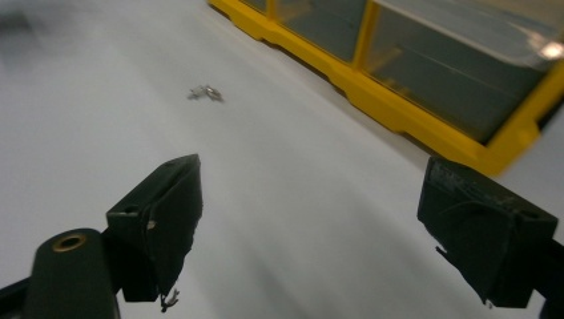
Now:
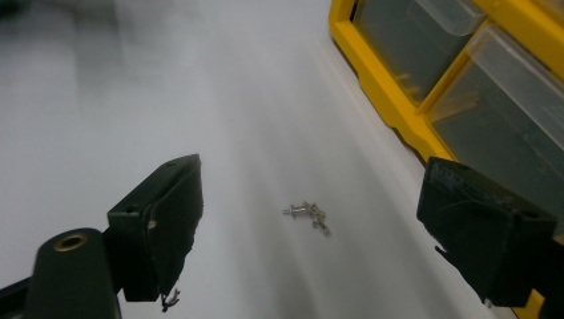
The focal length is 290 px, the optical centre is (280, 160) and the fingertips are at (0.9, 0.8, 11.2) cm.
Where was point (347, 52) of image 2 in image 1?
[219, 6]
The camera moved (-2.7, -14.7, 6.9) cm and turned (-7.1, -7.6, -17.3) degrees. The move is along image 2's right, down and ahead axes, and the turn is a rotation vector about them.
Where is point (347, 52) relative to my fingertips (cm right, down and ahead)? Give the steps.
Same point in image 1: (219, 6)
Lens distortion: small
With the camera's turn undone = (219, 6) rotated by (7.1, 7.6, 17.3) degrees = (312, -48)
Shift in y = -48 - 52 = -100 px
Pixels from centre = -48 - 160 = -208 px
Depth = (focal length * move down - pixels from centre * move ahead) / shift = (290 * (-14.7) - (-208) * 6.9) / (-100) = (-4263 - (-1435.2)) / (-100) = -2827.8 / (-100) = 28.3 cm
Right of the camera = (x - centre x) * depth / focal length = (347 - 280) * 28.3 / 290 = 6.5 cm
Down from the camera = (y - centre y) * depth / focal length = (52 - 160) * 28.3 / 290 = -10.5 cm
From the fingertips = (right, down, depth) - fingertips = (6.5, -10.5, 28.3) - (0.9, 0.8, 11.2) = (5.6, -11.3, 17.1) cm
Between the fingers? no
